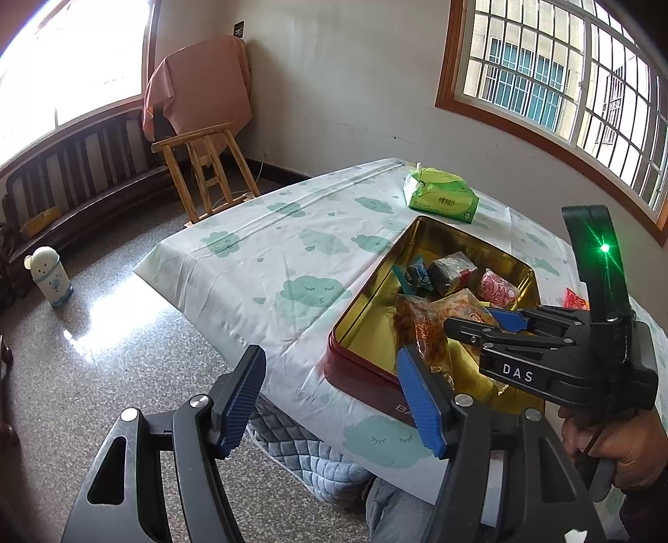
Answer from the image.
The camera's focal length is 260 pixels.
> If I'm looking through this camera, how far away is the point at column 363, row 340?
About 22.5 centimeters.
> I'd like to know the distance between the point at column 363, row 340 and the point at column 332, row 302.
About 5.2 centimeters.
> Between the point at column 218, row 406 and the point at column 399, row 263, how far is it?
About 25.0 centimeters.
> Which is further off, the point at column 494, row 143 or the point at column 399, row 263?
The point at column 494, row 143.
